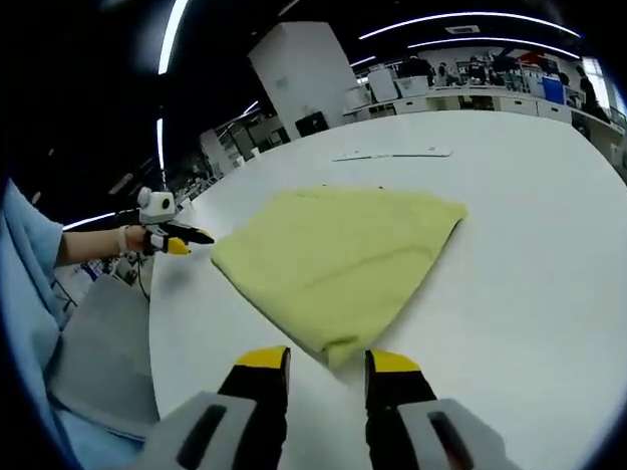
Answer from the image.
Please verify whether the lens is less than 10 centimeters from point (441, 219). No.
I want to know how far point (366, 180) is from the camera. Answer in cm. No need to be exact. 34 centimeters.
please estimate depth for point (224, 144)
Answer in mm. 5064 millimeters.
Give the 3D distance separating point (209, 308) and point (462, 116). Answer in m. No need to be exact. 0.85 meters.
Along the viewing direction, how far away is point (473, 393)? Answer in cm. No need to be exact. 7 centimeters.
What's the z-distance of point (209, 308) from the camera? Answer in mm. 238 millimeters.
